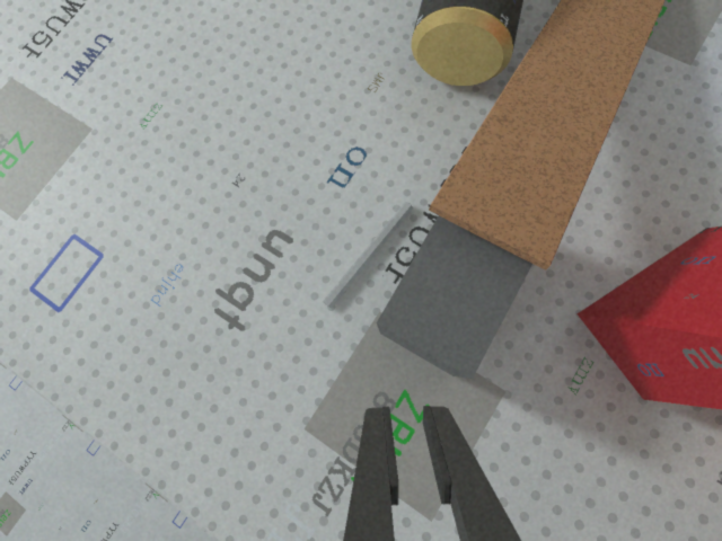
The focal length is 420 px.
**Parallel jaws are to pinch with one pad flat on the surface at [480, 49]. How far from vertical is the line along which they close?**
about 90°

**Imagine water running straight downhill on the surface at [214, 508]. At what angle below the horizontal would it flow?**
about 0°

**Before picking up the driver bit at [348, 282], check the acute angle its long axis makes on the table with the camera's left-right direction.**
about 51°

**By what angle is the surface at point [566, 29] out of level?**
about 15°

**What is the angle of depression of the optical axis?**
about 76°

